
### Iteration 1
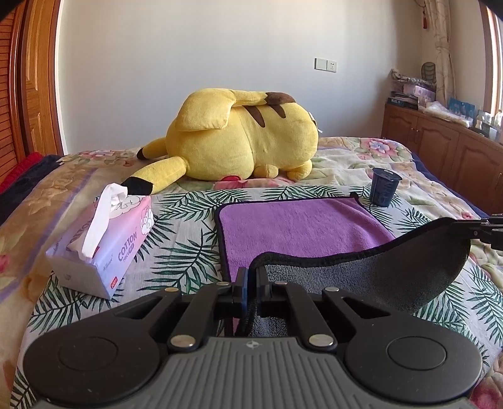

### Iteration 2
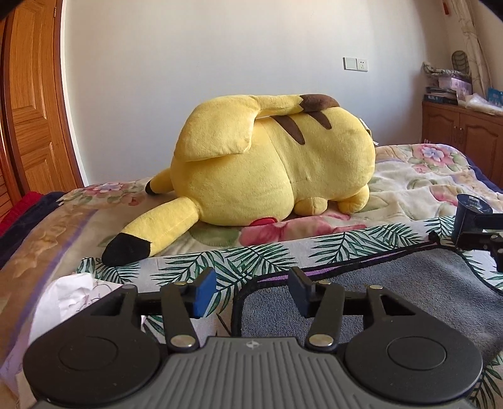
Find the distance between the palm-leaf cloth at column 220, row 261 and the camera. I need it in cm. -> around 27.9 cm
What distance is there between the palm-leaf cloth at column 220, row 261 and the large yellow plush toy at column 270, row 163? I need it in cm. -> around 16.9 cm
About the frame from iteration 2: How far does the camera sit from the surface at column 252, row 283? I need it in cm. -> around 23.6 cm
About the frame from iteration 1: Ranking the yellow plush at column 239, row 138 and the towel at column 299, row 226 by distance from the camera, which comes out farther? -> the yellow plush
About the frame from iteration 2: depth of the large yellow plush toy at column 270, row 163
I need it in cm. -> around 35.5 cm
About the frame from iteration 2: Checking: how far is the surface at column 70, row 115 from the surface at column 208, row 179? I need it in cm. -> around 150.4 cm
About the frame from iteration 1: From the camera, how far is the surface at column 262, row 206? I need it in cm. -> around 38.6 cm
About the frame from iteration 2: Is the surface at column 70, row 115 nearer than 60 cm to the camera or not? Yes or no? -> no
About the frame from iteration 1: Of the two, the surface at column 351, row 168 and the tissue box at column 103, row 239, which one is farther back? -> the surface at column 351, row 168
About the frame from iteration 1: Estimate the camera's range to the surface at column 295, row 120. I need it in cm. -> around 51.6 cm
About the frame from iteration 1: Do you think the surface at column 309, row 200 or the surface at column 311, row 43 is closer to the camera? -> the surface at column 309, row 200
